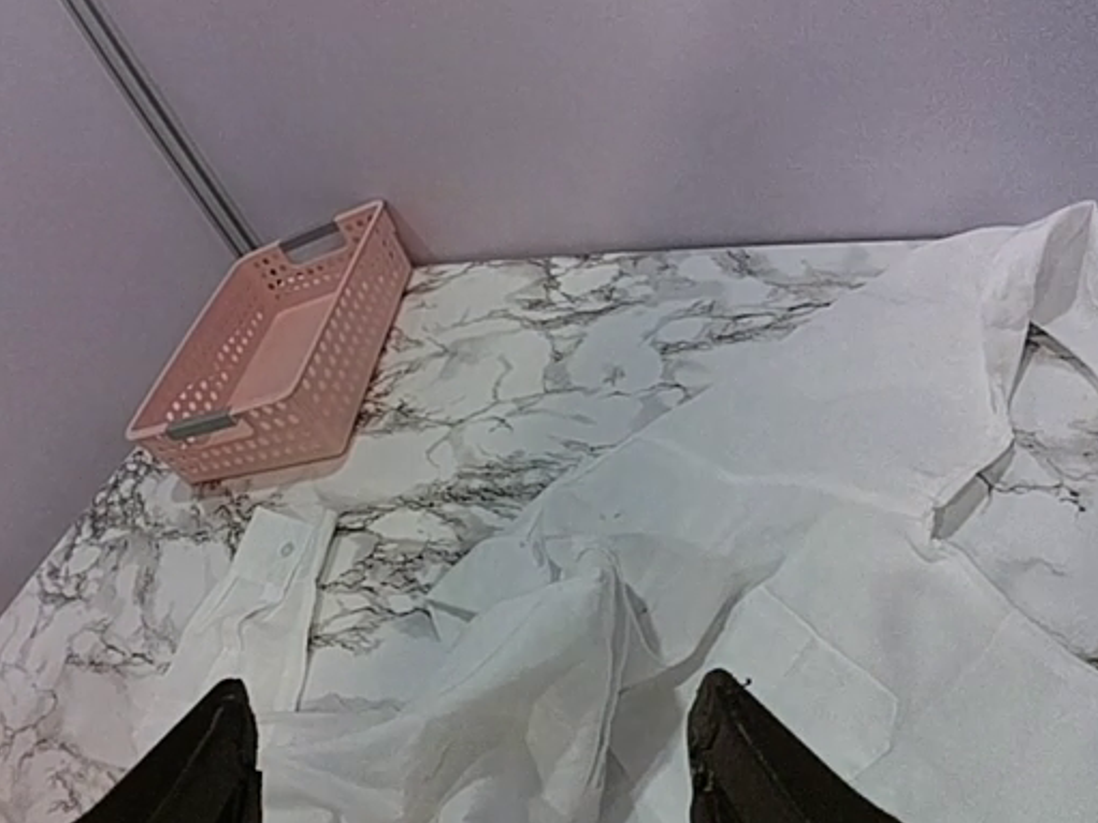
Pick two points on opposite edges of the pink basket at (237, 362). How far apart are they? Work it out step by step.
Real size: about 31.7 cm
Opposite edges: (209, 480), (383, 206)
Size in pixels = sqrt((383 - 209)^2 + (480 - 206)^2) = 325 px
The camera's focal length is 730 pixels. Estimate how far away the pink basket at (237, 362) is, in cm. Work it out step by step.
Distance from the camera = focal length * real size / size in pixels = 730 * 31.7 / 325 = 71.2 cm
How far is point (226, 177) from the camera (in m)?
0.860
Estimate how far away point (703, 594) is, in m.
0.338
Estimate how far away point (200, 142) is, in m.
0.833
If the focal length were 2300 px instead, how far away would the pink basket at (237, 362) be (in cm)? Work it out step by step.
Distance from the camera = focal length * real size / size in pixels = 2300 * 31.7 / 325 = 224.3 cm
